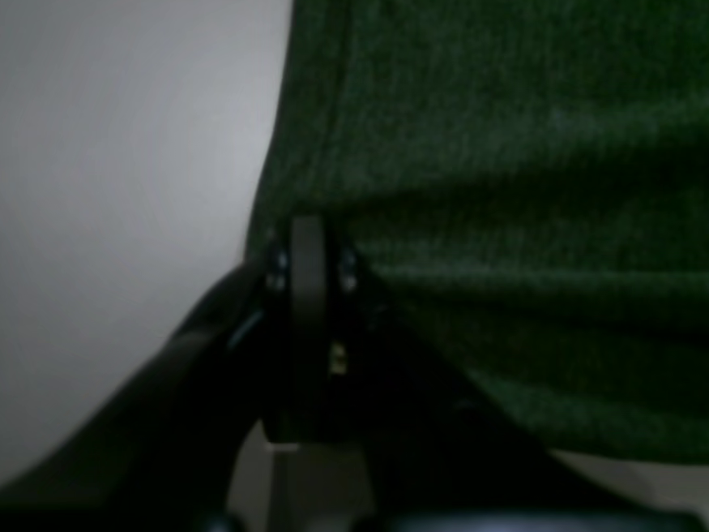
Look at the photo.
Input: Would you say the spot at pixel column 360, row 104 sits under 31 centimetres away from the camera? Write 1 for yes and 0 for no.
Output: 1
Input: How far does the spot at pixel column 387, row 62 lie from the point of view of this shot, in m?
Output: 0.136 metres
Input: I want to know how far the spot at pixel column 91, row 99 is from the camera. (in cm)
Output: 13.2 centimetres
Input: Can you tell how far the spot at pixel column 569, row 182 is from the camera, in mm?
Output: 130 millimetres
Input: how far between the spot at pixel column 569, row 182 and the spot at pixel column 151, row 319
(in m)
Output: 0.125 metres
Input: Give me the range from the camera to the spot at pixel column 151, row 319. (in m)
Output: 0.123 metres
